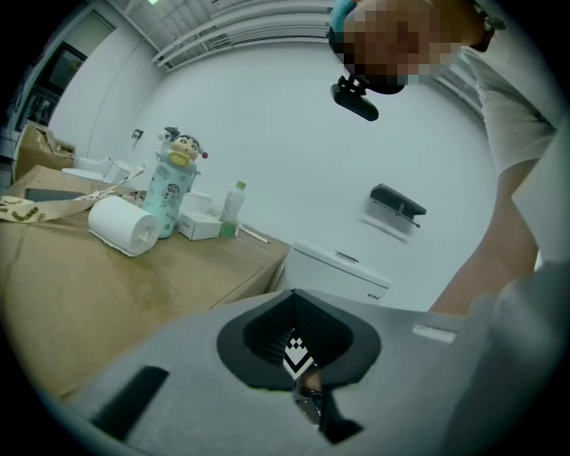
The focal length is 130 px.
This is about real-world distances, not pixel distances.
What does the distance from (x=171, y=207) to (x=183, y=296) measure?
184mm

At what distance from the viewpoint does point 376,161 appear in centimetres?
62.0

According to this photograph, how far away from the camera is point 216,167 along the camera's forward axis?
2.552ft

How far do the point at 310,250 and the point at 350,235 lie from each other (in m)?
0.328

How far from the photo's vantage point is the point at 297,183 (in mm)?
686

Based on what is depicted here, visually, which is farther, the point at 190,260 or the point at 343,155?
the point at 343,155

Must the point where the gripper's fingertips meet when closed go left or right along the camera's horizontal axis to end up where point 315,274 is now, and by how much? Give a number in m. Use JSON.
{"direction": "right", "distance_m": 0.076}

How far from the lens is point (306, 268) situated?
41.4 centimetres

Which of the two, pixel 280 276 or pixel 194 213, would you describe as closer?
pixel 194 213

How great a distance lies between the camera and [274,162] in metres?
0.712

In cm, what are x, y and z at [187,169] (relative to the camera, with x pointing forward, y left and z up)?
(21.2, 19.6, 10.7)

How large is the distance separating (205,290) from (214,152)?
0.960m

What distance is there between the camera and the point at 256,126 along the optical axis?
0.747m

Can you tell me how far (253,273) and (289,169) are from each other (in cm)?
59.8

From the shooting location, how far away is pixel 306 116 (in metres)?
0.693

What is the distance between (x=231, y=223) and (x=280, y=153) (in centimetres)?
50.8

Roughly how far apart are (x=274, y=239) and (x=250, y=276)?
17.21 inches

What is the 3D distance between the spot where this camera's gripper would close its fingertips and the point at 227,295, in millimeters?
114

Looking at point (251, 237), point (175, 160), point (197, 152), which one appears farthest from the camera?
point (251, 237)

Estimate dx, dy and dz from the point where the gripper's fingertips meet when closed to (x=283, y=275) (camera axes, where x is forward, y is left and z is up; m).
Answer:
(0.319, 0.027, -0.114)

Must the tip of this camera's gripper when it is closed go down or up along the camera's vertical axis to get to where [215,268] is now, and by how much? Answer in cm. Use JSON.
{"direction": "down", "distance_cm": 2.4}

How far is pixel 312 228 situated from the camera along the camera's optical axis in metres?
0.666

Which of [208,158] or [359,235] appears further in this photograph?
[208,158]

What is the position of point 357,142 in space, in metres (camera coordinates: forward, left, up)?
(0.638, -0.384, 0.469)

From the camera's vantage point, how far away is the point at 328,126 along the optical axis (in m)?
0.669

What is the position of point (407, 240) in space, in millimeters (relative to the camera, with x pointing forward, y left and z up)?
(583, -633, -80)

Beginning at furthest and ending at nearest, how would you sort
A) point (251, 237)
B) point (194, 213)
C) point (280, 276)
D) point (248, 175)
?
point (248, 175)
point (251, 237)
point (280, 276)
point (194, 213)
